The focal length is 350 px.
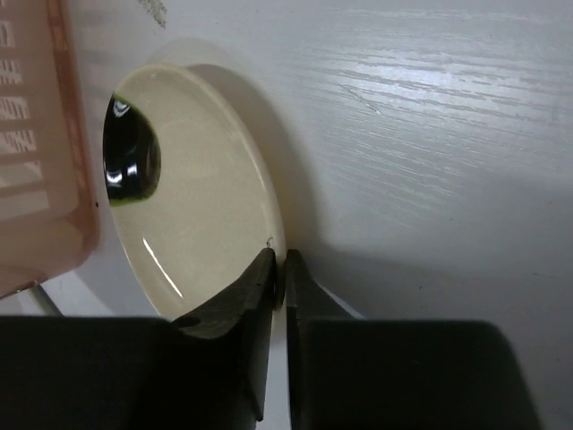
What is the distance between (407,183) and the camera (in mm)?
109

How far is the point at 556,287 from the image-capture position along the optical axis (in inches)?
3.53

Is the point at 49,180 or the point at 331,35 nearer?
the point at 331,35

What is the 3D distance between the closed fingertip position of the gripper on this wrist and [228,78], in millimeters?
80

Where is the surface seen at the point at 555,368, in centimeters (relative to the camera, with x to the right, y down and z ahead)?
(7.1, 4.3, 9.5)

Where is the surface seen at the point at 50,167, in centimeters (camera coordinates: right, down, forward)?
(-18.1, -3.4, 25.8)

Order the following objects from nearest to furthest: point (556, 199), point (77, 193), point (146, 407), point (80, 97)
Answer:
point (146, 407), point (556, 199), point (80, 97), point (77, 193)

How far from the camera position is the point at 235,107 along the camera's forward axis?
0.497 feet

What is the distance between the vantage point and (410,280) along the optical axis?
117 millimetres

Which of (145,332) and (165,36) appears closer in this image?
(145,332)

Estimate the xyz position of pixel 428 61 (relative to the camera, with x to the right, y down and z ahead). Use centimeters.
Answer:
(3.7, -4.2, 9.6)

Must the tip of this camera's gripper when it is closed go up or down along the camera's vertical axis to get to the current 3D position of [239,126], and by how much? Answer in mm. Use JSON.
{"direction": "up", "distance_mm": 54}

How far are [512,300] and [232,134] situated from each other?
0.387 feet

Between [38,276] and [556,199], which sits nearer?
[556,199]

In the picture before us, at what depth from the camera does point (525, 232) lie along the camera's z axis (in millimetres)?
91

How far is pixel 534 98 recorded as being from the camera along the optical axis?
83 mm

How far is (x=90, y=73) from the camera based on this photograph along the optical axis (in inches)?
9.36

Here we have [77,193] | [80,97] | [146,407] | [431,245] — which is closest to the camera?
[146,407]

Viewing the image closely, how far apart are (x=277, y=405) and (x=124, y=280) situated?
177mm

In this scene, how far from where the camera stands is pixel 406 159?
0.108 metres

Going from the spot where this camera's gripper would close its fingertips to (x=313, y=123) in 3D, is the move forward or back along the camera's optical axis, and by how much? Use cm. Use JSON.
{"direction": "back", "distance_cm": 2.2}

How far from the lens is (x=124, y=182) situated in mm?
215

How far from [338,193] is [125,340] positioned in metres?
0.102

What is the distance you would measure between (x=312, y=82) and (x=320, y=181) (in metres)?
0.035

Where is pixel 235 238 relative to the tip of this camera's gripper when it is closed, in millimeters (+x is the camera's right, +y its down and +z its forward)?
(-23, -6, 21)

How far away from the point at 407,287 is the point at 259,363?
58 mm

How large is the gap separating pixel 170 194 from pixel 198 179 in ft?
0.097
